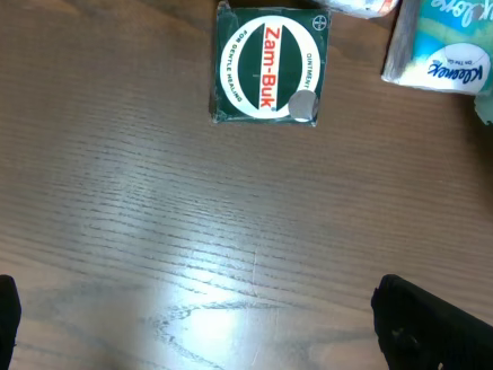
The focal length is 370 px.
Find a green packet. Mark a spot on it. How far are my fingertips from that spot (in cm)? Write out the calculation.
Where the fingertips would meet: at (188, 297), depth ≈ 9.5 cm
Green packet: at (271, 58), depth ≈ 20.0 cm
Ahead = object depth − fingertip depth = 20.0 − 9.5 = 10.5 cm
Right of the fingertips ≈ 4.4 cm
Down from the fingertips ≈ -9.3 cm
Total distance = √(ahead² + right² + down²) = √(10.5² + 4.4² + (-9.3)²) = 14.7 cm
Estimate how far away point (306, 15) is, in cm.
19.3
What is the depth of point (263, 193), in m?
0.247
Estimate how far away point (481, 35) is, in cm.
18.4
